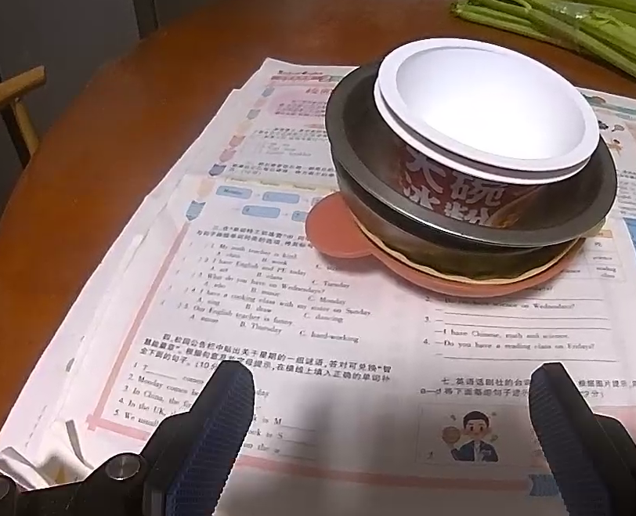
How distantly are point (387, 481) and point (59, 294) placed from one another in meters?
0.204

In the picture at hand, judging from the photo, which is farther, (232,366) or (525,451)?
(525,451)

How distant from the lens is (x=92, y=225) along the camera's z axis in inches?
11.43

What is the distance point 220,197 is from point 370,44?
0.274 m

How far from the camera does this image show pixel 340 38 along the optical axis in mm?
477

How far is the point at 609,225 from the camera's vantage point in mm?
255

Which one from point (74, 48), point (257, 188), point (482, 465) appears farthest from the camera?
point (74, 48)

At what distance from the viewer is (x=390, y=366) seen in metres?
0.208

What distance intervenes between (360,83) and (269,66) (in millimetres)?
232

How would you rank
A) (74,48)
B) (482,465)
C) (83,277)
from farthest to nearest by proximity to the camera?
(74,48), (83,277), (482,465)

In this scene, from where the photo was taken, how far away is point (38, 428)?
7.62 inches

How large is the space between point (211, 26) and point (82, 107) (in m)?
0.211

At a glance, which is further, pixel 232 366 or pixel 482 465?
pixel 482 465

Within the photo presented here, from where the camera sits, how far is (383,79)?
0.207m

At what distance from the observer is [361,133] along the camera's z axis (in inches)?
8.44

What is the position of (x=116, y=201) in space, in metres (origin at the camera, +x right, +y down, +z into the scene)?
(-0.137, -0.036, 0.305)

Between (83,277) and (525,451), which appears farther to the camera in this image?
(83,277)

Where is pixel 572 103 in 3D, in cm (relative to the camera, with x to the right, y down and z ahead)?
(12.6, -7.9, 21.1)

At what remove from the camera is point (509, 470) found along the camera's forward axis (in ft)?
0.549

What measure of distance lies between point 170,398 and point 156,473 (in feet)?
0.434

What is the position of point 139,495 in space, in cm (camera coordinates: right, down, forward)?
(-3.3, 4.1, 7.4)

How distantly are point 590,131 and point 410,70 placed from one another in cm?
9.4

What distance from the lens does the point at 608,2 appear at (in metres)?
0.486
